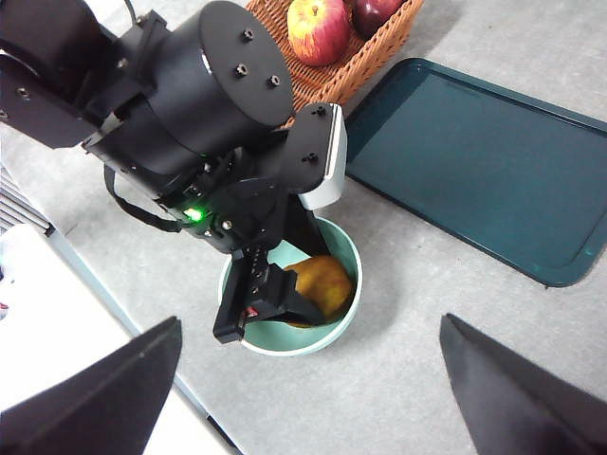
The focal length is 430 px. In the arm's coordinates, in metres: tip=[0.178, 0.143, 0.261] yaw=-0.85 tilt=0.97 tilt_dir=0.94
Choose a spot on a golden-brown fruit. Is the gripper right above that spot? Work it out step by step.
Golden-brown fruit: at (323, 280)
Going straight down, the gripper lands at: (406, 435)
Error right in the picture ≈ -0.046 m
Error up in the picture ≈ 0.104 m
Picture right, in the arm's axes = (cos(yaw), sin(yaw)) = (cos(-0.85), sin(-0.85)) = (0.660, -0.751)
Picture up, in the arm's axes = (-sin(yaw), cos(yaw)) = (0.751, 0.660)
Move = error right × picture right + error up × picture up = -0.046 × (0.660, -0.751) + 0.104 × (0.751, 0.660) = (0.048, 0.103) m
Goal = tip + move = (0.178, 0.143) + (0.048, 0.103) = (0.226, 0.246) m
Length of the move = √(0.048² + 0.103²) = 0.114 m
Lined up (within 0.02 m)? 0.114 ≥ 0.02, so no
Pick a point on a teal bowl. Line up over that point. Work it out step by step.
Teal bowl: at (275, 338)
Going straight down, the gripper lands at: (406, 435)
Error right in the picture ≈ -0.095 m
Error up in the picture ≈ 0.070 m
Picture right, in the arm's axes = (cos(yaw), sin(yaw)) = (cos(-0.85), sin(-0.85)) = (0.660, -0.751)
Picture up, in the arm's axes = (-sin(yaw), cos(yaw)) = (0.751, 0.660)
Move = error right × picture right + error up × picture up = -0.095 × (0.660, -0.751) + 0.070 × (0.751, 0.660) = (-0.010, 0.118) m
Goal = tip + move = (0.178, 0.143) + (-0.010, 0.118) = (0.168, 0.261) m
Length of the move = √((-0.010)² + 0.118²) = 0.118 m
Lined up before moving (within 0.02 m)? 0.118 ≥ 0.02, so no
